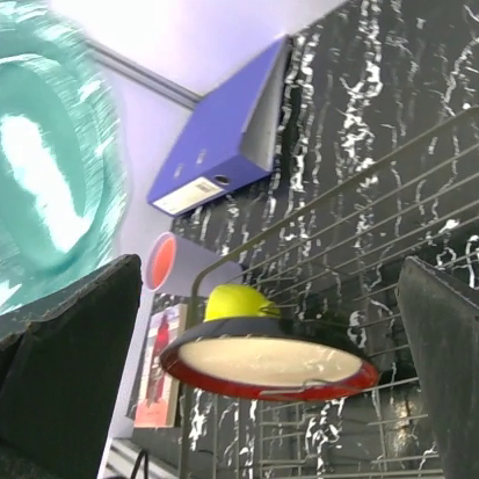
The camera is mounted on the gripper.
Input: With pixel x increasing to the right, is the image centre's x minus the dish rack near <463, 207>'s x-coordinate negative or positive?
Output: negative
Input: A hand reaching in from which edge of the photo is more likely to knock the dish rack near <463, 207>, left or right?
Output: right
